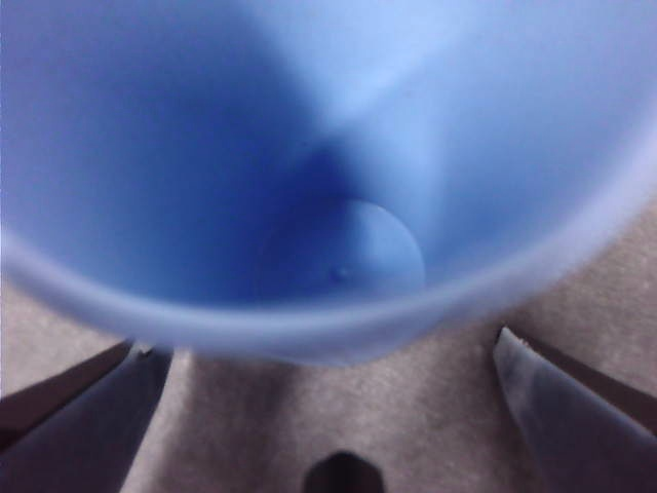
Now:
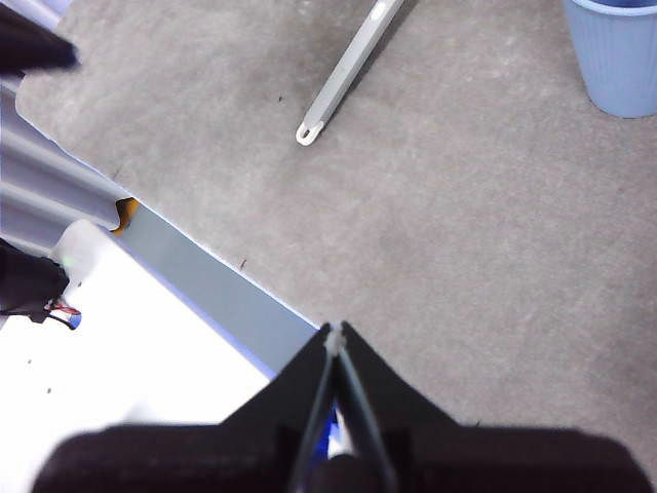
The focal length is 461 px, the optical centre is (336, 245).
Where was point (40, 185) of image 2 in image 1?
out of view
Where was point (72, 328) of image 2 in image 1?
out of view
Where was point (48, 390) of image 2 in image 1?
out of view
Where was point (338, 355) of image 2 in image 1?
on the gripper
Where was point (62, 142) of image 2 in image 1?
out of view
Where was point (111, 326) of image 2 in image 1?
out of view
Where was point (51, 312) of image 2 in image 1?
out of view
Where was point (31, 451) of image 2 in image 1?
out of view
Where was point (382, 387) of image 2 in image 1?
on the gripper
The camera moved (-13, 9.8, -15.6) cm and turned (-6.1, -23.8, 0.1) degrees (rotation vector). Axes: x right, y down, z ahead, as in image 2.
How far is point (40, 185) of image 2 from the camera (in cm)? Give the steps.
In image 1: out of view, so can't triangulate
Depth by eye ≈ 141.7 cm
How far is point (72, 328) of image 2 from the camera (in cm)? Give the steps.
In image 1: out of view, so can't triangulate
Depth by eye ≈ 45.3 cm
